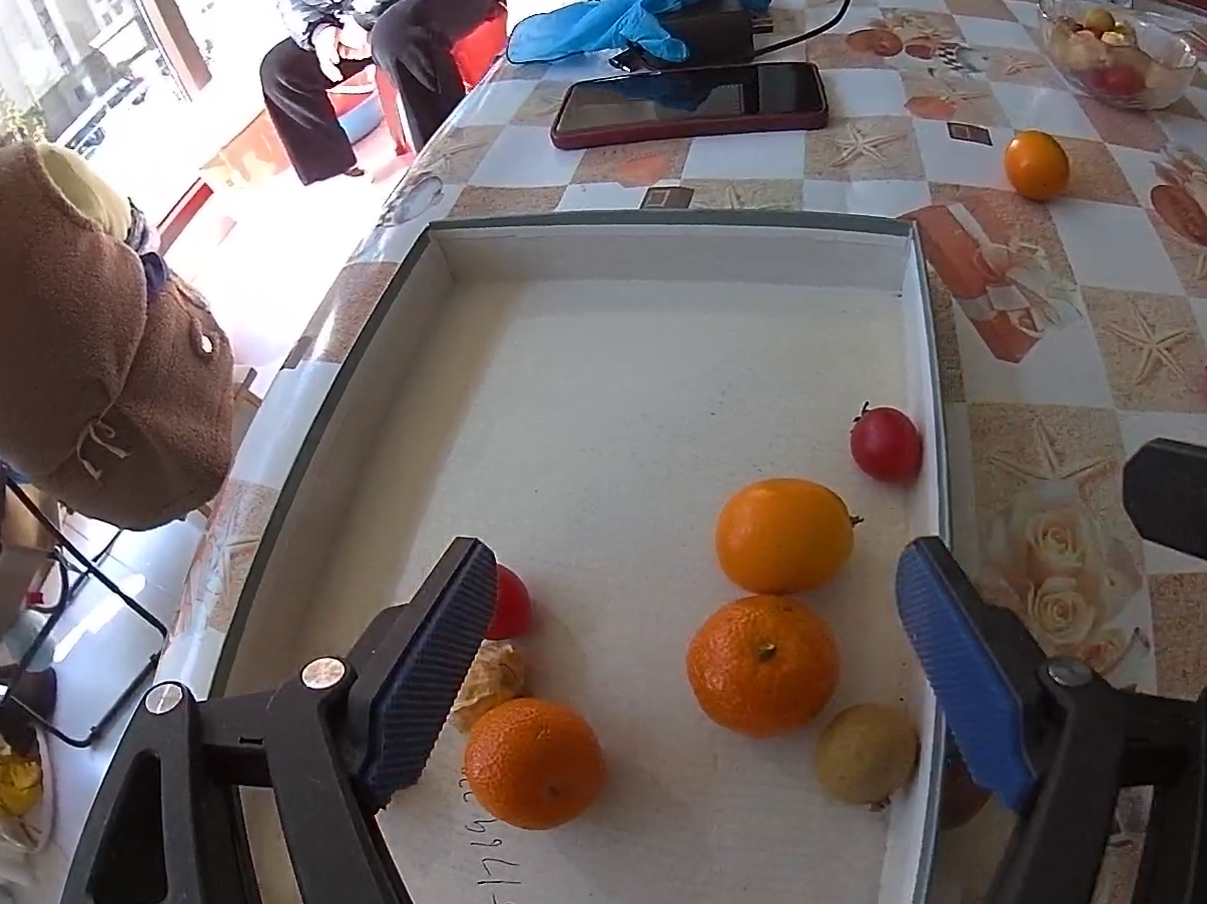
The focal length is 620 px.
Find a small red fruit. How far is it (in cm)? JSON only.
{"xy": [885, 444], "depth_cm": 17.7}
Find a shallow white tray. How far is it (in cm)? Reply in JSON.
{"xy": [562, 390], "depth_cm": 22.6}
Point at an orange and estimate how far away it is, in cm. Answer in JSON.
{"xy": [762, 662], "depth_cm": 13.2}
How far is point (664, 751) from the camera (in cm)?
14.7
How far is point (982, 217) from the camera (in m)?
0.258
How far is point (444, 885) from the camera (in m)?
0.123
